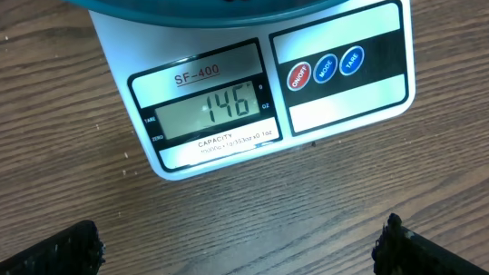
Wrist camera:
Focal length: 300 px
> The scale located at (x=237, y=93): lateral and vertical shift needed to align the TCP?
Left: 0.004 metres, then up: 0.024 metres.
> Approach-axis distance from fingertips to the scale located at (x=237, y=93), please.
0.077 metres.
